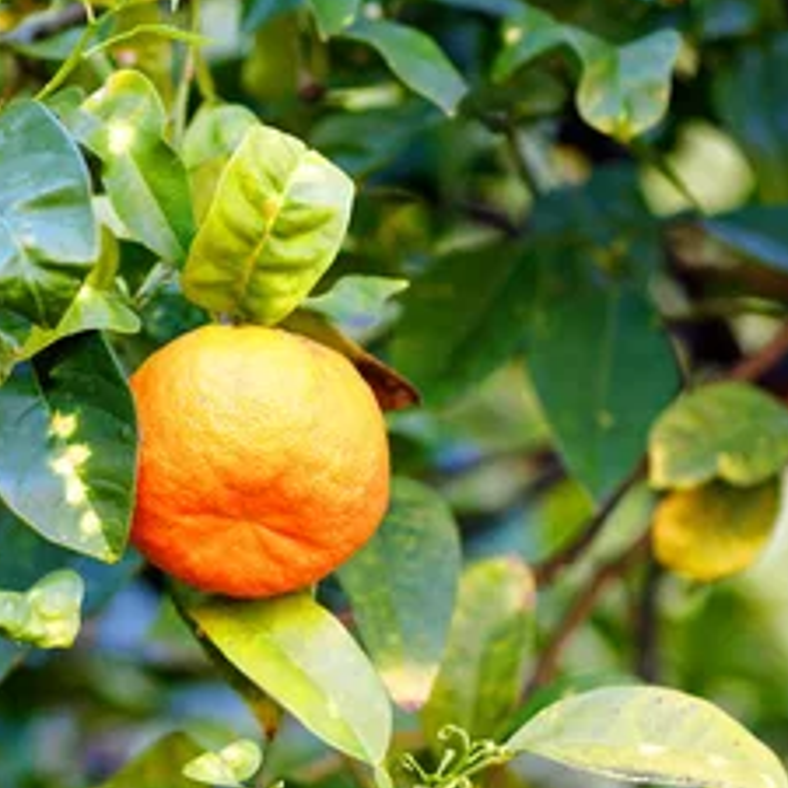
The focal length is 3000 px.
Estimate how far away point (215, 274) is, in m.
0.770
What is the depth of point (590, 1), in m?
1.025
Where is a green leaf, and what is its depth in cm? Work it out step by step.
Pixel: (656, 744)
Endpoints: (527, 723), (786, 768)
Apparent size = √((786 - 527)² + (768 - 723)²) = 263 px
Physical size ≈ 6.8 cm
Depth = focal length × physical size / apparent size = 3000 × 6.8 / 263 = 77.6 cm
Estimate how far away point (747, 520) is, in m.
0.979
